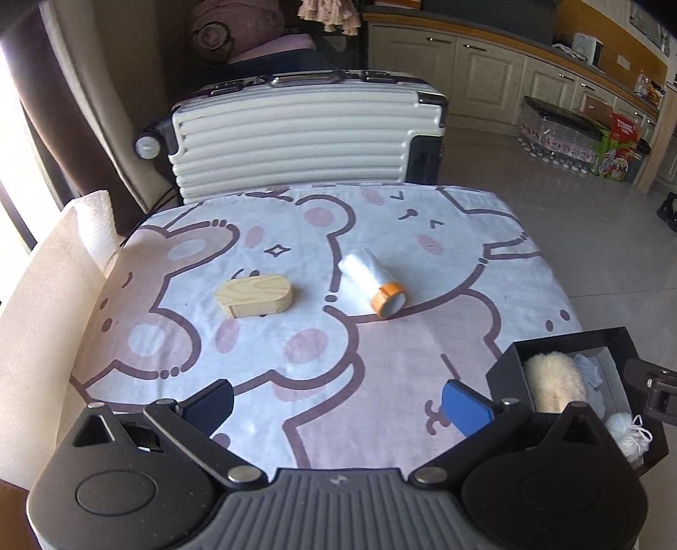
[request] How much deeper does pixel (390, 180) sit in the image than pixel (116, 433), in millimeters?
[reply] The distance from the camera to pixel (390, 180) exceeds that to pixel (116, 433) by 470 millimeters.
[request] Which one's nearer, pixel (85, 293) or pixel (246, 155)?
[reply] Of pixel (85, 293) and pixel (246, 155), the one in front from the camera's view is pixel (85, 293).
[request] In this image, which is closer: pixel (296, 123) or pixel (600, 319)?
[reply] Comparing pixel (296, 123) with pixel (600, 319), the nearer to the camera is pixel (296, 123).
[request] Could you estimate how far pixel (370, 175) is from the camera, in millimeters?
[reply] Pixel (370, 175) appears at a camera distance of 530 millimeters.
